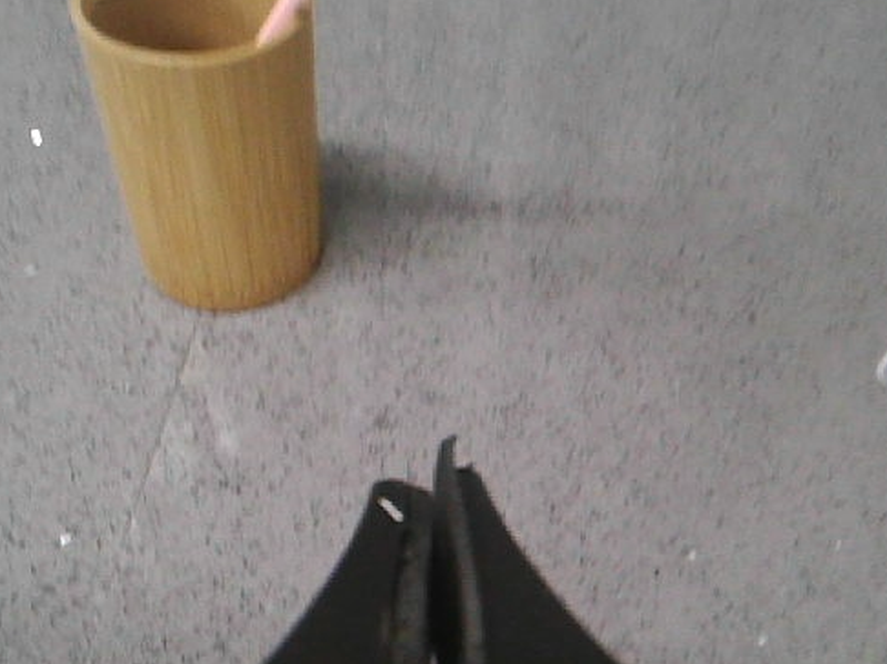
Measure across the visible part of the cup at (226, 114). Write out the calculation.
Physical span ≈ 7.7 cm
Edges: (110, 148), (312, 90)
Span in the image = √((312 - 110)² + (148 - 90)²) = 210 px
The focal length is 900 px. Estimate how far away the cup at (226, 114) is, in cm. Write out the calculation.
Depth = focal length × physical span / span in the image = 900 × 7.7 / 210 = 33.0 cm
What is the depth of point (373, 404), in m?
0.359
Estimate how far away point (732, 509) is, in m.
0.334
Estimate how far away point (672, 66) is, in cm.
51.3
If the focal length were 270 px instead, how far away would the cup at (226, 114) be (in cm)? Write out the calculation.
Depth = focal length × physical span / span in the image = 270 × 7.7 / 210 = 9.9 cm
